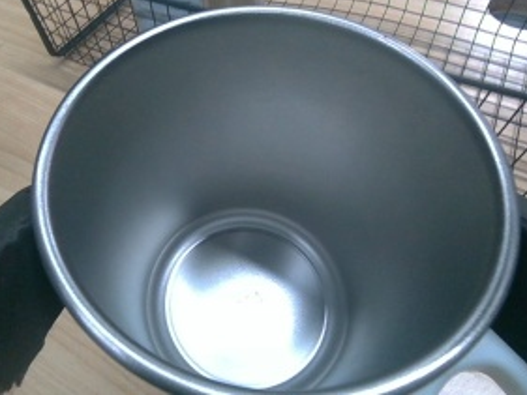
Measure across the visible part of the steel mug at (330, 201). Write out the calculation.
Physical size ≈ 8.0 cm
Endpoints: (34, 201), (516, 201)
Size in pixels = 516 - 34 = 482 px
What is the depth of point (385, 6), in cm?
33.0
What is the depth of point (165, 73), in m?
0.091
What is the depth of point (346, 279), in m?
0.105
